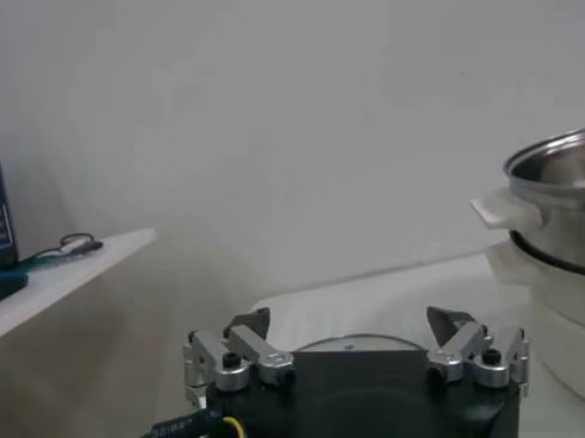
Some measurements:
Question: How far is point (72, 163) from where the picture was taken?
a) 367.7 cm
b) 38.4 cm
c) 81.6 cm
d) 173.2 cm
Answer: c

Question: Find out if point (247, 106) is farther than 100 cm from the camera
a) No
b) Yes
Answer: a

Question: how far is point (173, 141) from point (247, 106) in real life
a) 6.3 cm
b) 10.0 cm
c) 15.9 cm
Answer: c

